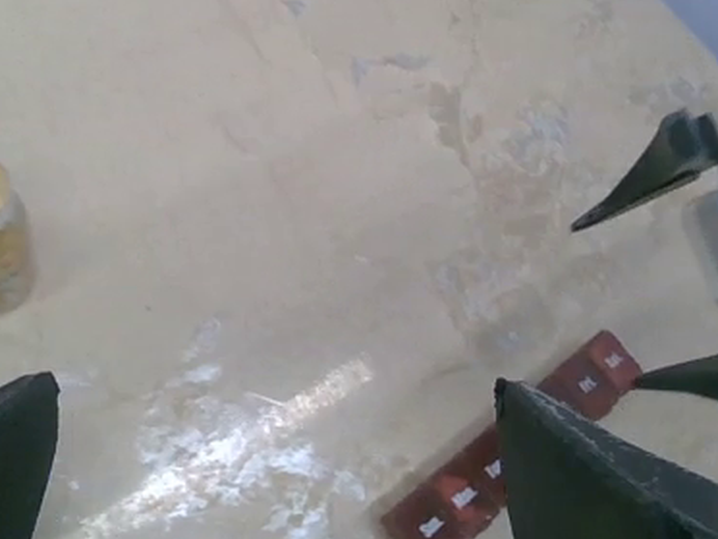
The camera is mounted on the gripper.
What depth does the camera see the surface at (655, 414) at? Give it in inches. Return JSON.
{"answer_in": 20.0}
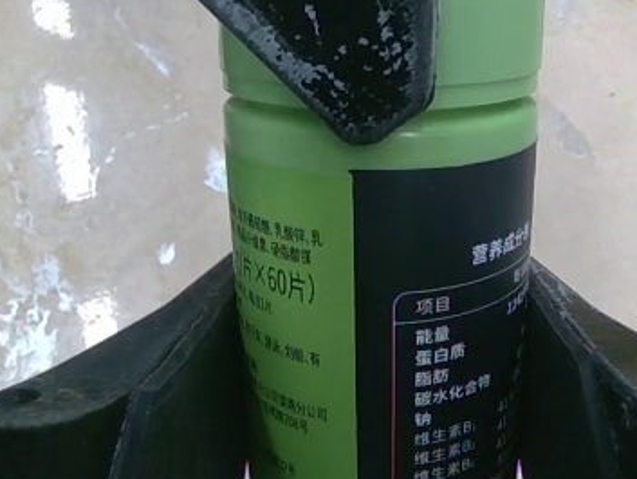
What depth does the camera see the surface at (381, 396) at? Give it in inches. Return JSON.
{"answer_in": 4.0}
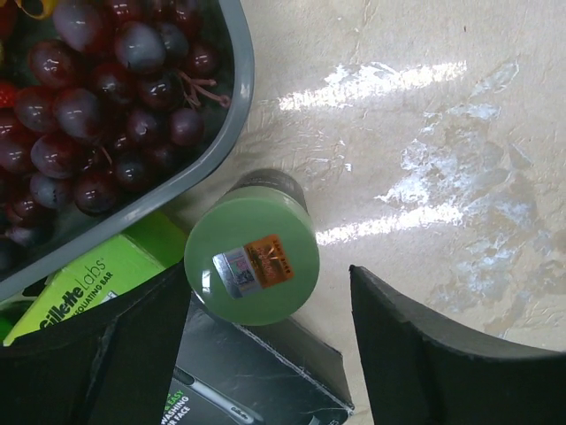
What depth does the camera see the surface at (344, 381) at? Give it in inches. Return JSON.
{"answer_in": 8.8}
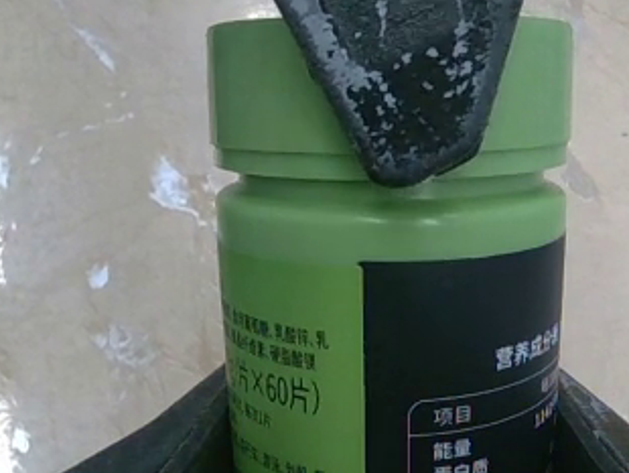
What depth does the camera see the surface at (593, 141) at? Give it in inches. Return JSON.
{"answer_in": 15.0}
